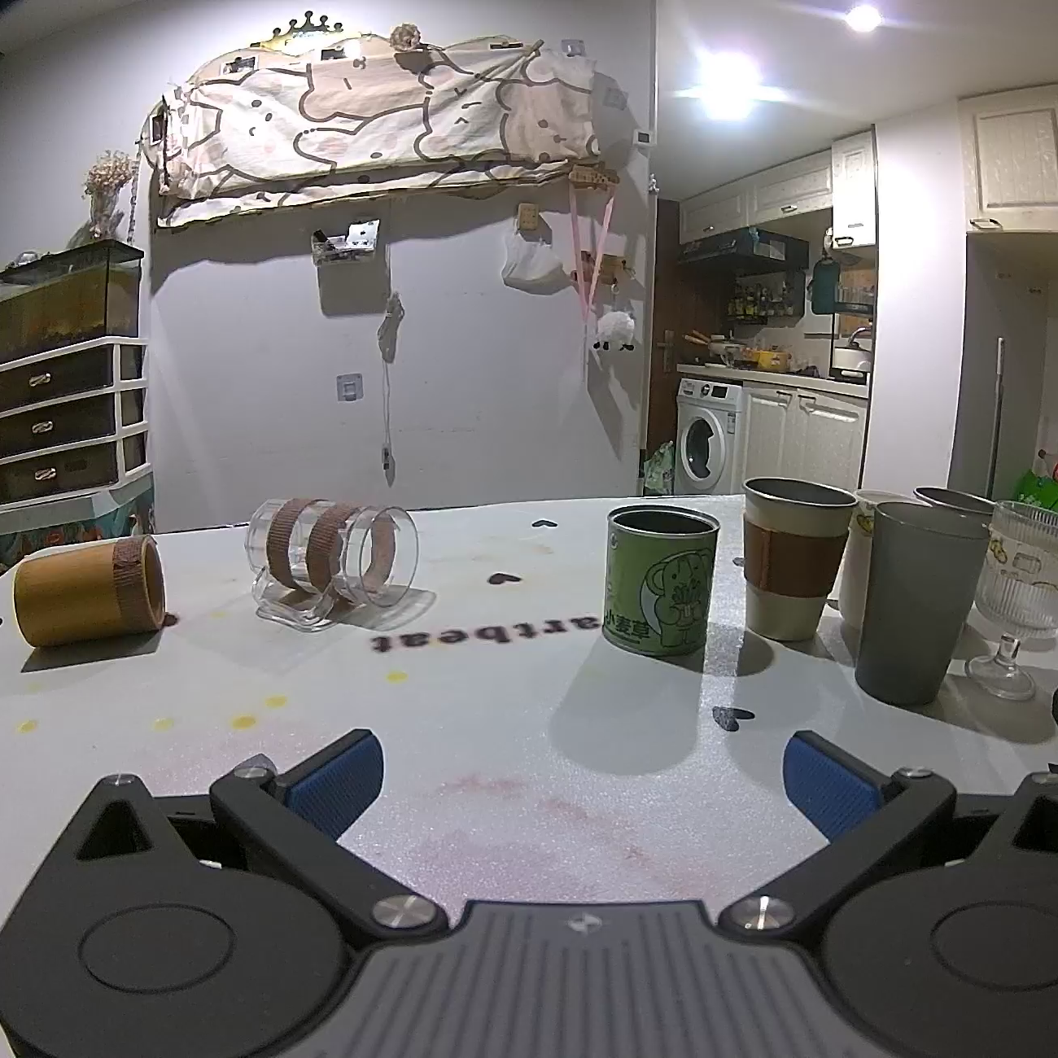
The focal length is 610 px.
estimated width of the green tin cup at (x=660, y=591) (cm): 7
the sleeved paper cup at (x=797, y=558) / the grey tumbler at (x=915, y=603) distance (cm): 9
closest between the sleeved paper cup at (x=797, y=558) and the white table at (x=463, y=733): white table
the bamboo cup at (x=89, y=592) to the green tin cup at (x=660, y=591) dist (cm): 40
